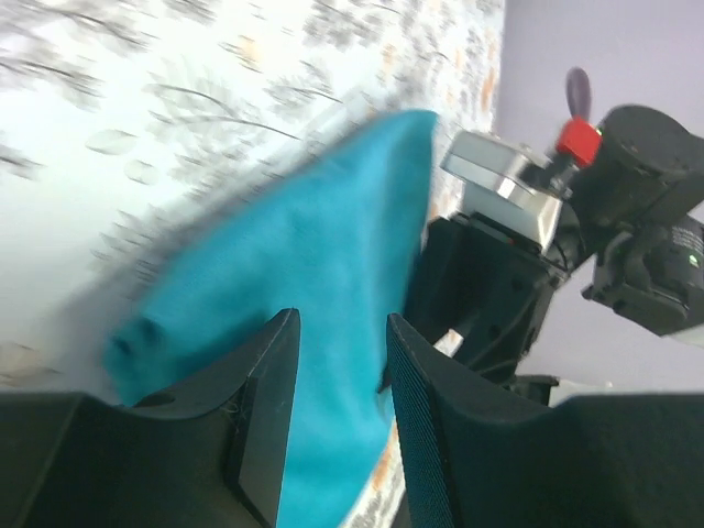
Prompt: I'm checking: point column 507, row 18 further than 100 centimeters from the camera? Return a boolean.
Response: false

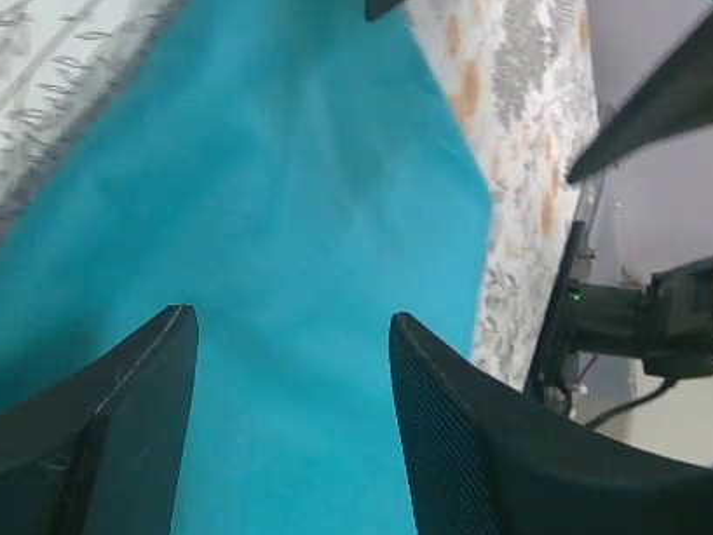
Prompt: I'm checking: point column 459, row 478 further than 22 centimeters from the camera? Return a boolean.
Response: false

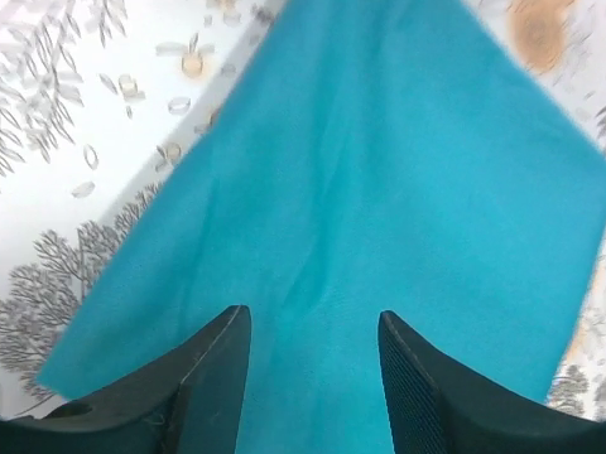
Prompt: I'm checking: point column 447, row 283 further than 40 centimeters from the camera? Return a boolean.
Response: false

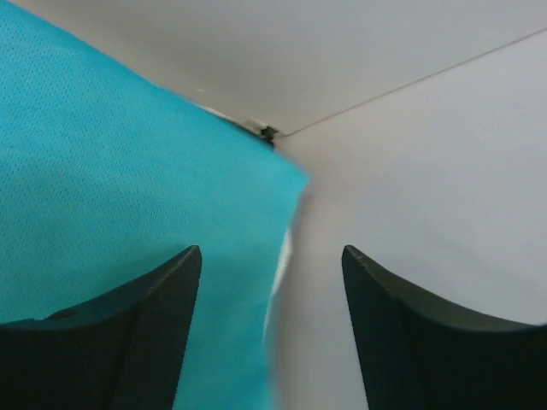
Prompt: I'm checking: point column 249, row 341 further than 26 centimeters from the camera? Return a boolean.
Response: false

